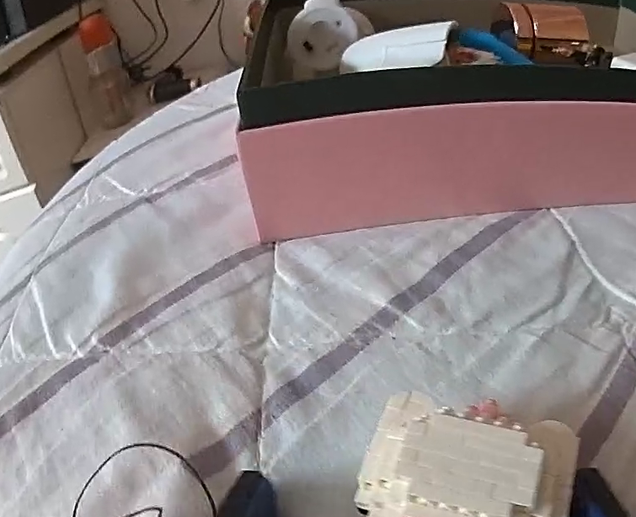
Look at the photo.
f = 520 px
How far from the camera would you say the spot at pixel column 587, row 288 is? 152 millimeters
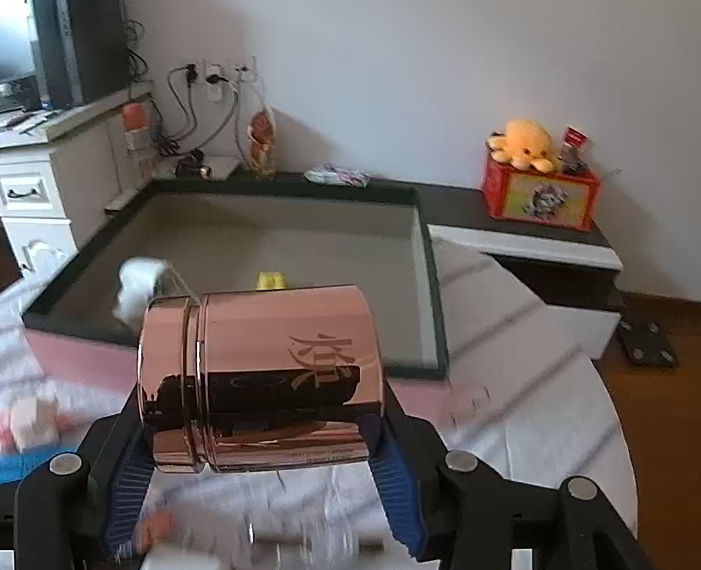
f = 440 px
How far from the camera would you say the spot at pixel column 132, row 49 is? 1164 millimeters
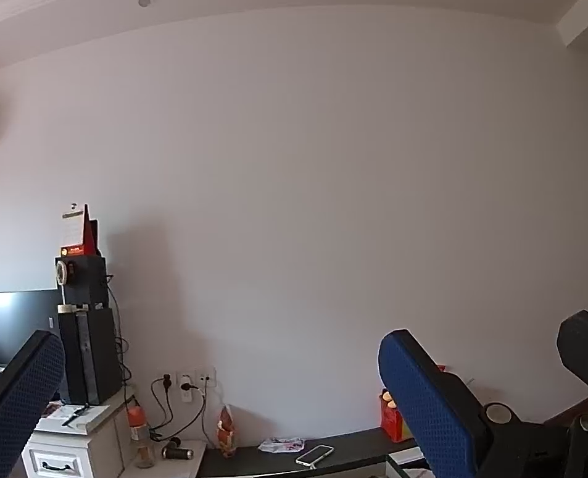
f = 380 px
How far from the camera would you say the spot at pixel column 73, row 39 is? 1649 millimeters
